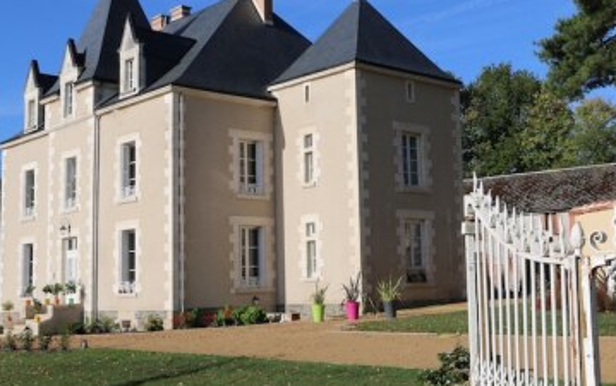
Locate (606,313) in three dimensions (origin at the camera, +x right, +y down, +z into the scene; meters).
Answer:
(5.03, 2.03, 14.26)

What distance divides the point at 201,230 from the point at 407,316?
636cm

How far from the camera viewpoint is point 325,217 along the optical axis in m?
21.9

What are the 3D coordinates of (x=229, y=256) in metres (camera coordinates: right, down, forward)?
(-2.01, 1.63, 22.55)

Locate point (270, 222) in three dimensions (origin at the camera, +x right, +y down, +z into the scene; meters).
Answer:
(-1.00, 0.78, 23.42)

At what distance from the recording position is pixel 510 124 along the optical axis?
47.0 metres

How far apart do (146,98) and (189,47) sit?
107 inches

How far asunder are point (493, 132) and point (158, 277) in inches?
1148

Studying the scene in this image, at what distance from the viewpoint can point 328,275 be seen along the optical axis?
70.6ft

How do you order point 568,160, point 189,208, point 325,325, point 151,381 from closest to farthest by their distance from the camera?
point 151,381 < point 325,325 < point 189,208 < point 568,160

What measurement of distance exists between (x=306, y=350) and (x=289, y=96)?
11126 millimetres

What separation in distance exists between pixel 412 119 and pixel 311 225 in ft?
12.9

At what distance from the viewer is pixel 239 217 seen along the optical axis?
75.1 feet

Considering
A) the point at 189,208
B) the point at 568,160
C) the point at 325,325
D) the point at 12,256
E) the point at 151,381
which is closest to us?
the point at 151,381

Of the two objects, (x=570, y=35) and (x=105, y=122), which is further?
(x=105, y=122)

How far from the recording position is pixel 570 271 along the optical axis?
3332mm

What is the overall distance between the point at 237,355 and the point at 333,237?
8.73 m

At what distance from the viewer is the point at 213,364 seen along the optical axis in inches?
478

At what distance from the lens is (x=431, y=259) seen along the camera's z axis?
22.7 m

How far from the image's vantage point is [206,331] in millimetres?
18972

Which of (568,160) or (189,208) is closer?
(189,208)

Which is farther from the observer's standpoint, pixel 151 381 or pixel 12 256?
pixel 12 256

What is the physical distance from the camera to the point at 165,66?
24.2 meters
